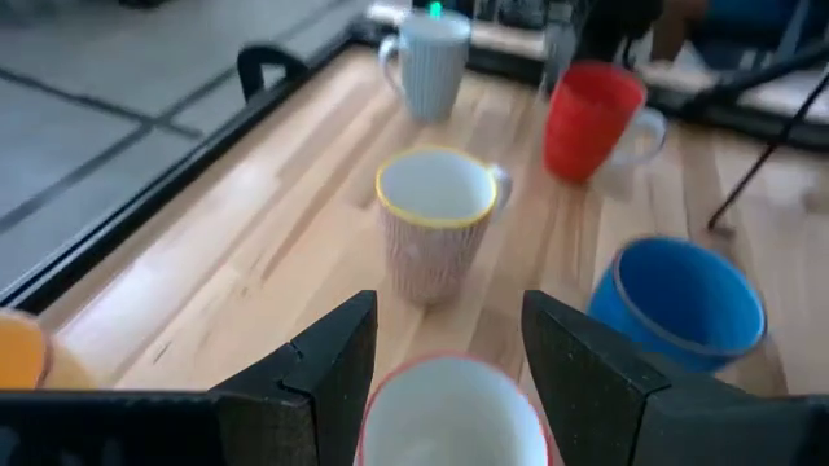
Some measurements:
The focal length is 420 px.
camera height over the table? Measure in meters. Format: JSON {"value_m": 0.299}
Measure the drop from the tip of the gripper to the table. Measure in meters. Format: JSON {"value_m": 0.206}
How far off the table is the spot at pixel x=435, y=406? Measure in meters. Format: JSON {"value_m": 0.090}
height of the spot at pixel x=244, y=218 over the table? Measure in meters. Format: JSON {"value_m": 0.000}
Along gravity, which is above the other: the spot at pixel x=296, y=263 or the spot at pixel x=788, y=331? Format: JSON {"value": "spot at pixel x=788, y=331"}
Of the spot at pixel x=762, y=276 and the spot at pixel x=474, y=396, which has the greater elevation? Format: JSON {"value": "spot at pixel x=474, y=396"}
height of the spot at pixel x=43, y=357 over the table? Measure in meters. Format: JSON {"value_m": 0.101}
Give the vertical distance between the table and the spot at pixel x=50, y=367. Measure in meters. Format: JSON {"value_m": 0.098}
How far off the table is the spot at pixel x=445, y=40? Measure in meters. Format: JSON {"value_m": 0.106}
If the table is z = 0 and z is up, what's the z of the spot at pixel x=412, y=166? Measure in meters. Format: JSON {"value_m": 0.097}
